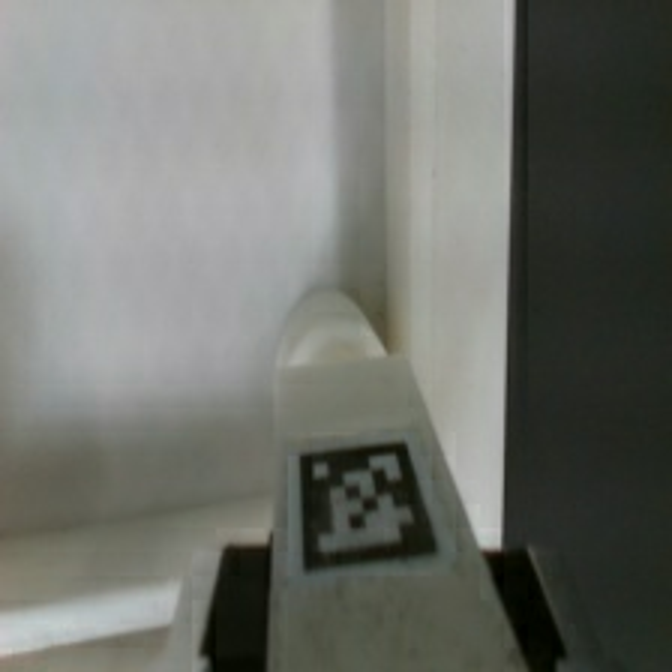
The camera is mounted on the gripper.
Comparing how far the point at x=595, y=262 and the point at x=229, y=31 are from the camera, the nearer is the point at x=229, y=31.
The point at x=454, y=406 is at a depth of 126 mm.
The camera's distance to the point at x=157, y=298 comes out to 137 mm.
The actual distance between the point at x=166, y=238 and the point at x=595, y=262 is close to 137 mm.
